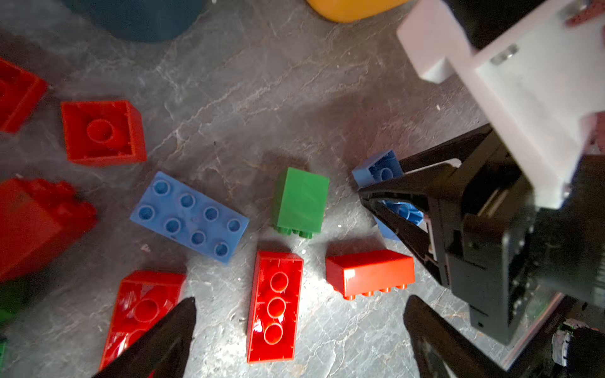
<question>Sanity check: how long is the blue oblong brick at (190,216) really? Use a full sentence.</question>
<answer>The estimate for the length of the blue oblong brick at (190,216) is 6.4 cm.</answer>
<question>Estimate the true distance between the red oblong brick at (275,307) and the blue oblong brick at (190,216). Use a full sentence.</question>
<answer>The actual distance between the red oblong brick at (275,307) and the blue oblong brick at (190,216) is close to 8.3 cm.</answer>
